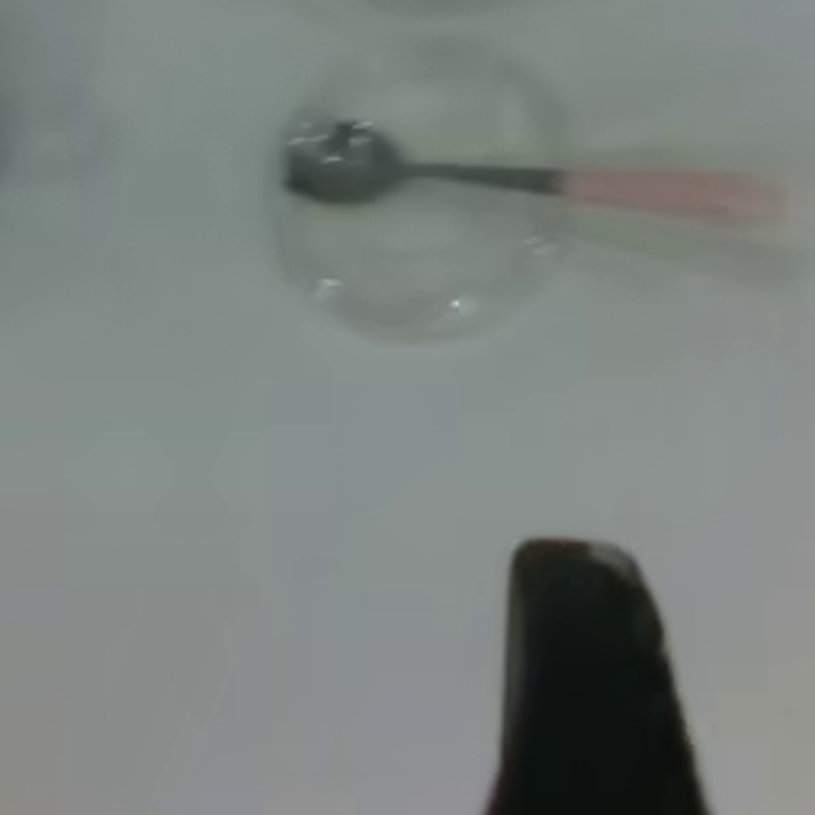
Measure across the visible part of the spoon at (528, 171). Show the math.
Actual span ≈ 13.3 cm
Edge pixels: (287, 158), (774, 186)
Apparent span = sqrt((774 - 287)^2 + (186 - 158)^2) = 488 px
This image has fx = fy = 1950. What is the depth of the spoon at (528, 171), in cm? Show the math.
Distance = focal length * actual span / apparent span = 1950 * 13.3 / 488 = 53.1 cm
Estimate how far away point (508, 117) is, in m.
0.55
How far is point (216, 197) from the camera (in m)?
0.56
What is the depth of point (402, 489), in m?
0.51
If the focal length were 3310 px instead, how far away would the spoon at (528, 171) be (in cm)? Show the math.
Distance = focal length * actual span / apparent span = 3310 * 13.3 / 488 = 90.2 cm
